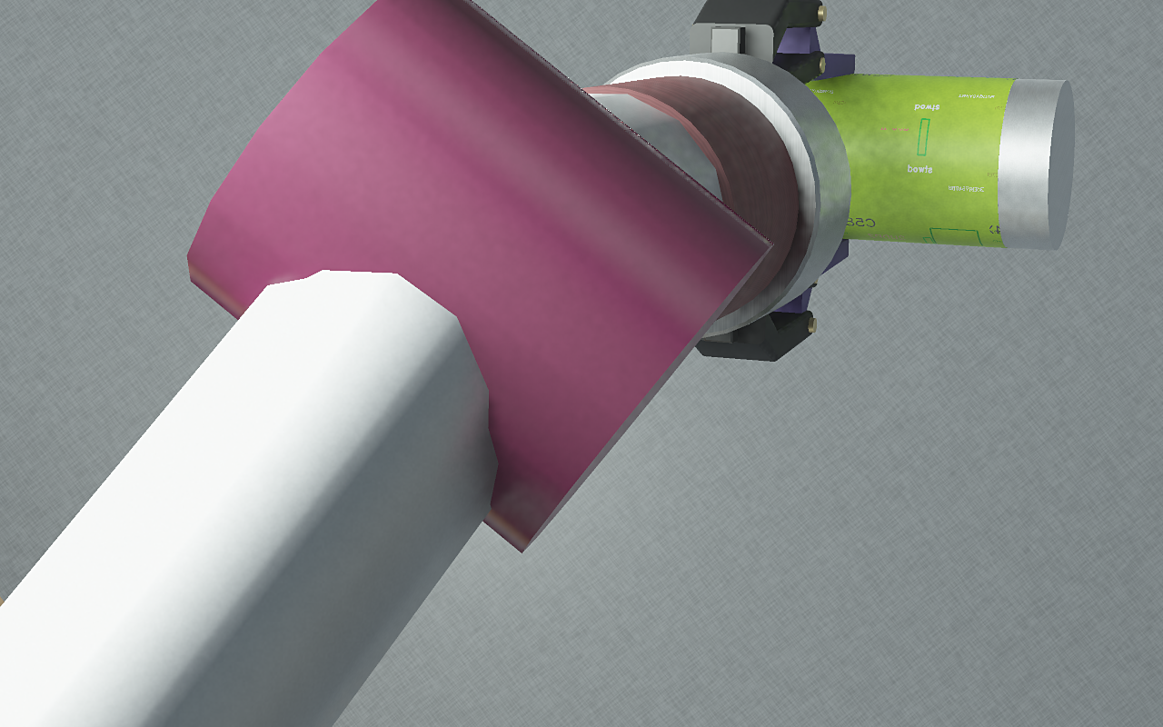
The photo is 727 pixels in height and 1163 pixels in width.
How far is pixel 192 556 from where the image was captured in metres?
0.380

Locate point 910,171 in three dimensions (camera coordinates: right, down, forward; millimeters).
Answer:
(101, -59, 661)

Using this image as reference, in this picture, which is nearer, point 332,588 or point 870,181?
point 332,588

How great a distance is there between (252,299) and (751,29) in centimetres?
21.7

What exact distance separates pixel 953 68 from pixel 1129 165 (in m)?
0.153

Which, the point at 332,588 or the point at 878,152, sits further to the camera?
the point at 878,152

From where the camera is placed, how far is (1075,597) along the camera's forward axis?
5.327 ft

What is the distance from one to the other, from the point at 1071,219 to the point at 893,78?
100.8 centimetres

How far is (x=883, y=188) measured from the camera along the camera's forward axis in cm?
66.6

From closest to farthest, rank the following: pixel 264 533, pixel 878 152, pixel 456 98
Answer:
pixel 264 533 → pixel 456 98 → pixel 878 152

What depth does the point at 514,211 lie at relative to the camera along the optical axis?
15.94 inches

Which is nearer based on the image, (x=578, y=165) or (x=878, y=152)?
(x=578, y=165)

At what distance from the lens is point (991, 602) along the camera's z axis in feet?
5.327

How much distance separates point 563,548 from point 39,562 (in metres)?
1.243

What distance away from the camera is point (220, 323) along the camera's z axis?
5.386 feet

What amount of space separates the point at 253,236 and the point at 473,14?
6.3 centimetres

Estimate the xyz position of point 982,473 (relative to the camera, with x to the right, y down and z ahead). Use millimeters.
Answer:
(302, 83, 1632)

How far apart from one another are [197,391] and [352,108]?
0.198 feet

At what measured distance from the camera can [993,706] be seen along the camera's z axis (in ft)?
5.306

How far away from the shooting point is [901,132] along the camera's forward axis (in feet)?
2.173

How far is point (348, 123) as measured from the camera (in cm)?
40.6

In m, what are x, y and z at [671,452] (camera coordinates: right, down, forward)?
(0.068, 0.067, 1.633)

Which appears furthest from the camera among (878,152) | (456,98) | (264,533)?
(878,152)
